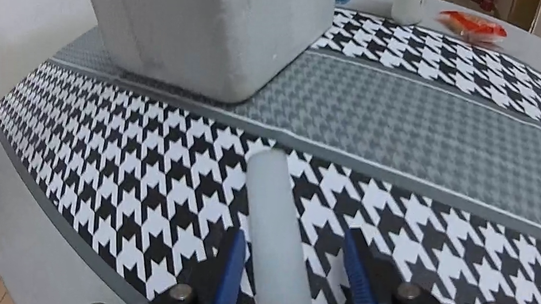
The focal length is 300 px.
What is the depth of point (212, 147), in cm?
18.2
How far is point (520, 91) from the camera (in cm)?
22.4
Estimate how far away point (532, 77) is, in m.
0.244
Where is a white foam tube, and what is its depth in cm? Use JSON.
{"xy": [283, 297], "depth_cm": 11.6}
